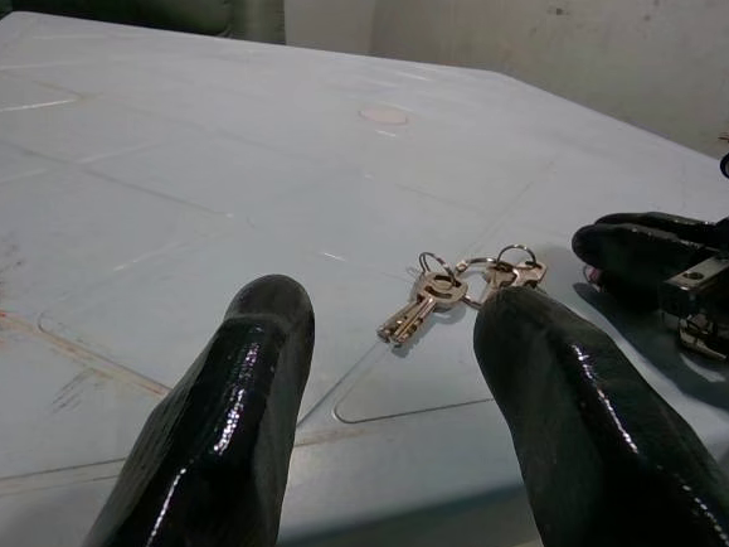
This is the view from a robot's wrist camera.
> Farther one, the spot at x=227, y=272 or the spot at x=300, y=192?
A: the spot at x=227, y=272
B: the spot at x=300, y=192
B
> What is the depth value of the keys at pixel x=424, y=305?
A: 0.386 m
B: 0.664 m
C: 0.225 m
C
> Given the spot at x=383, y=193 and the spot at x=71, y=441, return the one closer to the camera.
A: the spot at x=71, y=441
B: the spot at x=383, y=193
A
> Could you check if the spot at x=170, y=330 is closer to the camera than 0.4 m?
A: No
B: Yes
B
> Between the spot at x=311, y=132 and the keys at pixel x=424, y=305, how far is it?
A: 0.155 m
B: 0.249 m
B
